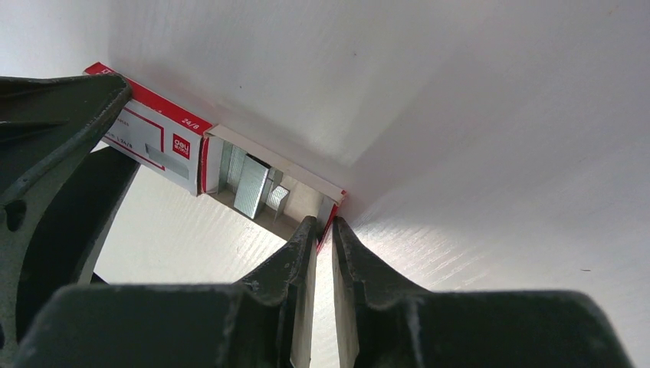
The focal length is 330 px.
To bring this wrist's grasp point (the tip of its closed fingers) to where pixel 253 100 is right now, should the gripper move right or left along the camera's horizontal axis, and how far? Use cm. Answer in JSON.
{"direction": "left", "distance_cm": 2.9}

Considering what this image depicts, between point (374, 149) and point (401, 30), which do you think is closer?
point (401, 30)

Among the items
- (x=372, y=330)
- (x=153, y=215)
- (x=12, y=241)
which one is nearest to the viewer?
(x=372, y=330)

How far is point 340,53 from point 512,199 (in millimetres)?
76

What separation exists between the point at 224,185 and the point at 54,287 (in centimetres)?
7.9

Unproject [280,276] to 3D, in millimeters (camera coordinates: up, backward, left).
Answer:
(-23, -82, 12)

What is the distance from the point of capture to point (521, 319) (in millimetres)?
32

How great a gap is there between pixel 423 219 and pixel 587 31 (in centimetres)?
7.7

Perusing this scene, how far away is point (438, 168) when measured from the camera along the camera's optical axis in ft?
0.383

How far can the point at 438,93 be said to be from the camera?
10.4cm

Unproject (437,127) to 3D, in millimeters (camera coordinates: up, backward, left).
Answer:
(19, -110, -36)

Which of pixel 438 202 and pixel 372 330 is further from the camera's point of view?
pixel 438 202

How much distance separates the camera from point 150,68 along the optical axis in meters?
0.151

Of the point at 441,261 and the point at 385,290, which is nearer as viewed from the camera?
the point at 385,290

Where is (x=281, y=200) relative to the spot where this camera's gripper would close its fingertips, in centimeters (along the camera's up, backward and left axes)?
(1.0, -0.5, 2.0)

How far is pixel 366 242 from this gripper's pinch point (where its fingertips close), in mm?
21

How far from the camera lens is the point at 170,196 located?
0.199 meters

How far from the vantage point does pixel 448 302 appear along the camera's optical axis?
0.033m

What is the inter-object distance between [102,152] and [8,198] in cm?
7.8

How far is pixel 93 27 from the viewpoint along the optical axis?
15.2 centimetres

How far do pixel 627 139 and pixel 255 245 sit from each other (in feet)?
0.541

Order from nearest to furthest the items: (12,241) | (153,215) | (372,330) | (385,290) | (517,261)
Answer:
(372,330)
(385,290)
(12,241)
(517,261)
(153,215)

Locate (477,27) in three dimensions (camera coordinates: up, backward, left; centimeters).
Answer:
(4.3, -9.0, -4.1)

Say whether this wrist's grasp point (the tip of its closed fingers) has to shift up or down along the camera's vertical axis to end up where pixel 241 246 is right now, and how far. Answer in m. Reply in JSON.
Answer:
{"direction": "down", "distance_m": 0.020}

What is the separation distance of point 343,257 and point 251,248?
0.110 metres

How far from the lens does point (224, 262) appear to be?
0.213 meters

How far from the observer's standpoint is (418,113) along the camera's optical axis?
0.360 ft
